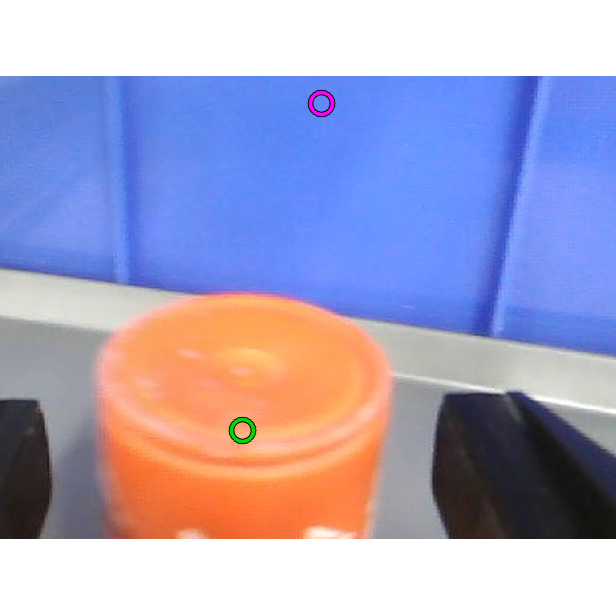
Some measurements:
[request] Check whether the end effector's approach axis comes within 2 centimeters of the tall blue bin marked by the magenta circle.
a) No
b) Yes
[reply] a
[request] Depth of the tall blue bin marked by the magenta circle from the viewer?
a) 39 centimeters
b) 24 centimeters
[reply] b
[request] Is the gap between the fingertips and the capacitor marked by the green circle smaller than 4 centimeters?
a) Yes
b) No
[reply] a
